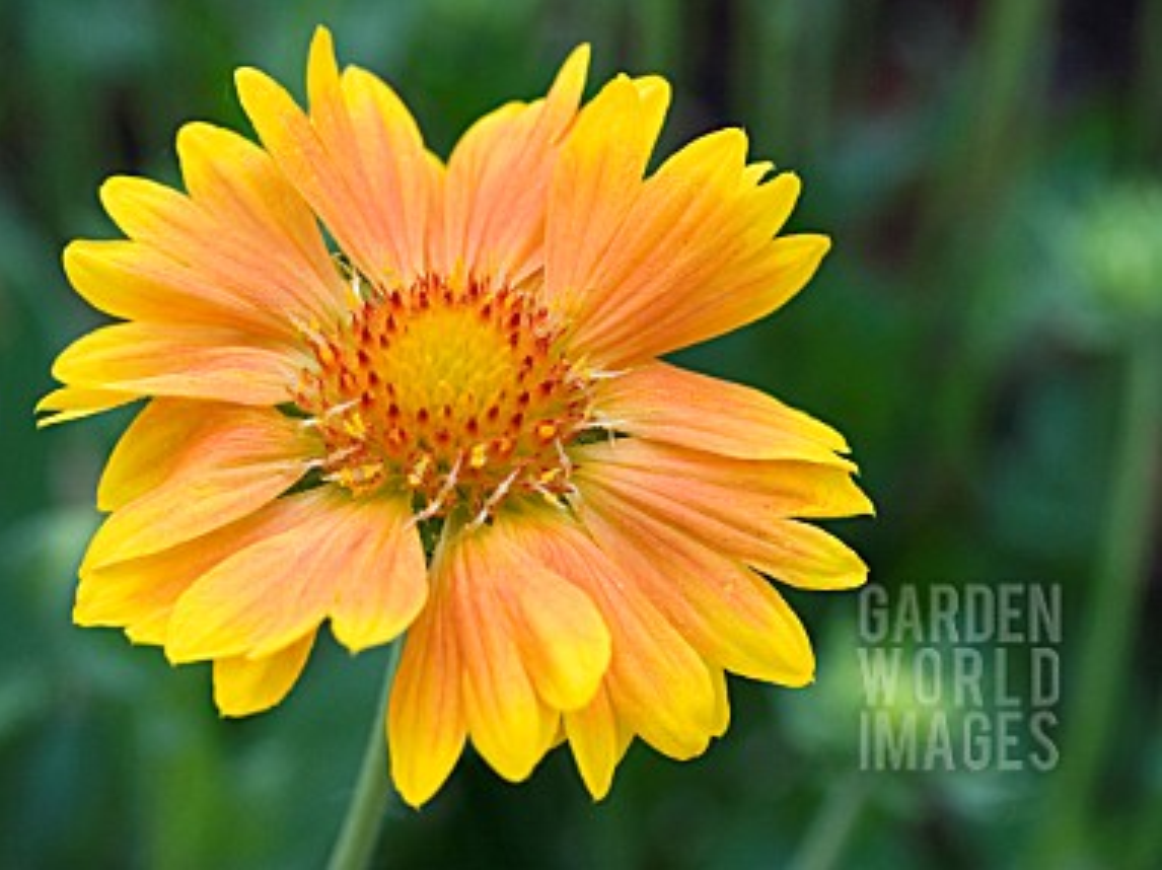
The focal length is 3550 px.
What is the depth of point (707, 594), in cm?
30.6
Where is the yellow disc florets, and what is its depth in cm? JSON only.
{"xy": [448, 396], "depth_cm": 32.4}
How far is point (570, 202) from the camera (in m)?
0.325
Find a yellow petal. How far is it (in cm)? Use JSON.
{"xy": [685, 254], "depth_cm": 31.9}
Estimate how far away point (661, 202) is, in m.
0.319
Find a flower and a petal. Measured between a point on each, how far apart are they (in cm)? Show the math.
Flower: at (454, 421), depth: about 32.1 cm
Petal: at (740, 506), depth: about 31.0 cm
Offset in the image plane: about 2.6 cm
Depth offset = 32.1 - 31.0 = 1.1 cm
Distance = sqrt(offset in the image plane^2 + depth offset^2) = sqrt(2.6^2 + 1.1^2) = 2.8 cm
